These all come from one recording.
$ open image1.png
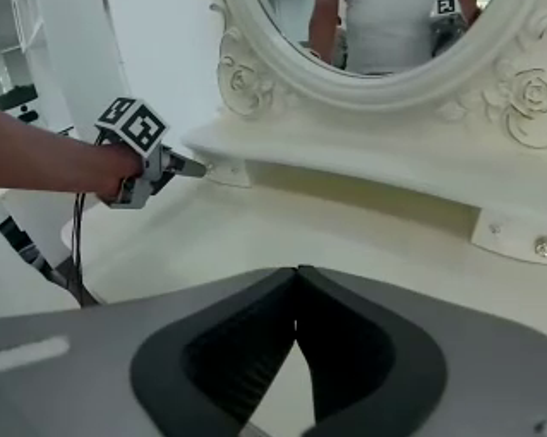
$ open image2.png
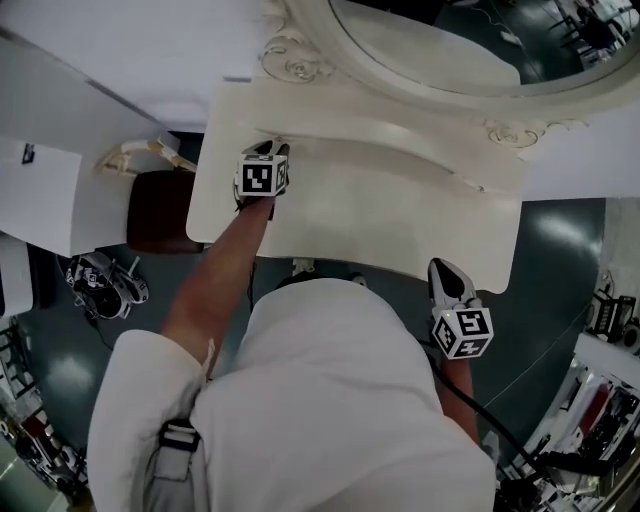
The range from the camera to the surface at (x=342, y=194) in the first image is 446 millimetres.
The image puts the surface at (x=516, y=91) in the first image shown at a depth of 228 millimetres.
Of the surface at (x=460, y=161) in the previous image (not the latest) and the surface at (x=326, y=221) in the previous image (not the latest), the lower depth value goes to the surface at (x=460, y=161) in the previous image (not the latest).
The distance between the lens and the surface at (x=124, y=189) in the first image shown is 377 millimetres.
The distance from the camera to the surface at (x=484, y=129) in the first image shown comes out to 290 millimetres.
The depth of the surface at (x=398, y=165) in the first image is 329 millimetres.
